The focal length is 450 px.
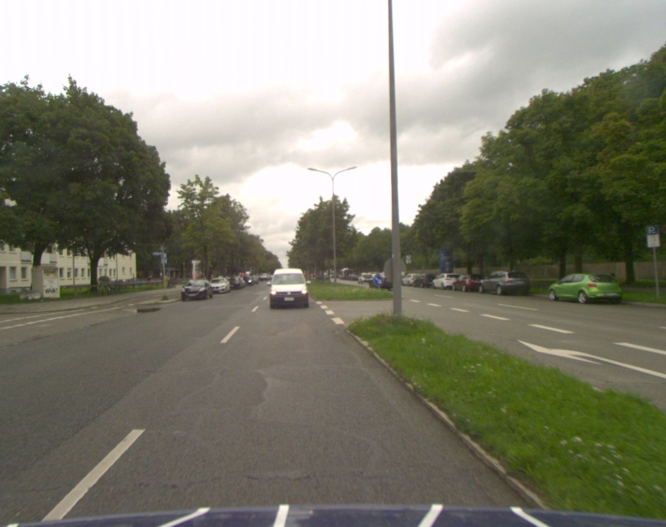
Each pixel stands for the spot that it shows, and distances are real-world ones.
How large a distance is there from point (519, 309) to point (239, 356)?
46.9 ft

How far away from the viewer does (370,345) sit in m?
9.56

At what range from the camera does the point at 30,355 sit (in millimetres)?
9628

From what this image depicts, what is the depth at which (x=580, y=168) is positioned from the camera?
2669 centimetres

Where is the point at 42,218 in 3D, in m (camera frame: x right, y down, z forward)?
(-18.22, -2.78, 26.43)

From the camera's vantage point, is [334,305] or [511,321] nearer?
[511,321]

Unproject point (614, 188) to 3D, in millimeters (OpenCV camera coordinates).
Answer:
(12353, -3298, 21886)

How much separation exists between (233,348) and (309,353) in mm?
2088

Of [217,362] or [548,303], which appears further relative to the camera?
[548,303]

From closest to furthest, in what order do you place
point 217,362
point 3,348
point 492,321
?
1. point 217,362
2. point 3,348
3. point 492,321

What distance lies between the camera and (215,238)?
156 ft

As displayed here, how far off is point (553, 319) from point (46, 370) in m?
14.7

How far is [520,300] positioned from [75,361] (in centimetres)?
2346

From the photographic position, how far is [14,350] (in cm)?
1060

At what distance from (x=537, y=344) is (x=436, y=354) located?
3689 mm

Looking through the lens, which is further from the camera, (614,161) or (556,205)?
(556,205)

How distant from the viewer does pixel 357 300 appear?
24.1 metres

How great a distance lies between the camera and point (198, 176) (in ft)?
156

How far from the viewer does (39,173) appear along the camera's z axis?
26436mm

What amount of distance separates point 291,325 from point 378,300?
33.8 ft

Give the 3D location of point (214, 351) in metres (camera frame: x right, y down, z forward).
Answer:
(-2.66, 1.94, 9.69)

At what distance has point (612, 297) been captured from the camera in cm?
2181

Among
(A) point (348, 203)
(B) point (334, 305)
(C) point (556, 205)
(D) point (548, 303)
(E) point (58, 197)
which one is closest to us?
(B) point (334, 305)
